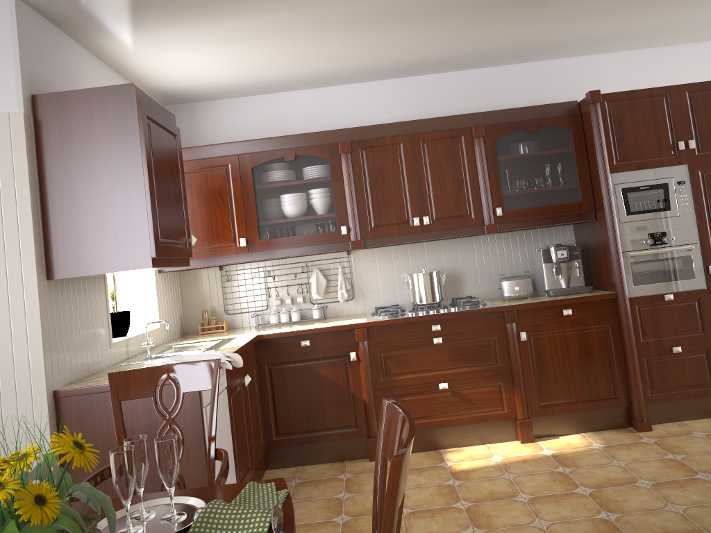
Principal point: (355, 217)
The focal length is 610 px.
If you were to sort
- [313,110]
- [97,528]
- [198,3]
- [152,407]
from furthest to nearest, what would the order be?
[313,110], [198,3], [152,407], [97,528]

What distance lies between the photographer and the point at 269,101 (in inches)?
173

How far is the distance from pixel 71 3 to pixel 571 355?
3.24m

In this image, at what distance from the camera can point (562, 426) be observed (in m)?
3.67

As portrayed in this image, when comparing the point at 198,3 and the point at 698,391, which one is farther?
the point at 698,391

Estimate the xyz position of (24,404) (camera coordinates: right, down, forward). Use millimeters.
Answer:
(-1277, 724, 2369)

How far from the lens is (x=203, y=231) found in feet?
12.7

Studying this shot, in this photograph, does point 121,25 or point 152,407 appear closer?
point 152,407

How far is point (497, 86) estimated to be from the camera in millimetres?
4390

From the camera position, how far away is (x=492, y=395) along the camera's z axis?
3672mm

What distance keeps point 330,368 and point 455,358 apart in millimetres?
754

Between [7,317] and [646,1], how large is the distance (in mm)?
3574

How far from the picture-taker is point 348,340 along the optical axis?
12.2 ft

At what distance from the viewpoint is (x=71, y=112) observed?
256 cm

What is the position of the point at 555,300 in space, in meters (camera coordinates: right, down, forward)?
(1.19, 0.50, 3.66)

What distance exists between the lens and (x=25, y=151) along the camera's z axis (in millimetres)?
2476

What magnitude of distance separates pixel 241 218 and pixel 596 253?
228 centimetres

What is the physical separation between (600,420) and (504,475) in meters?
0.88

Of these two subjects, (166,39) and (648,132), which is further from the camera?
(648,132)

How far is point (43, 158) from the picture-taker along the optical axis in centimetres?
255

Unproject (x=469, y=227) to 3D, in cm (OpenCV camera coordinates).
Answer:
(72, 6, 388)

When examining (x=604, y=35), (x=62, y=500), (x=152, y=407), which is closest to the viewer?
(x=62, y=500)

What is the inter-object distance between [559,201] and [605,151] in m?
0.41
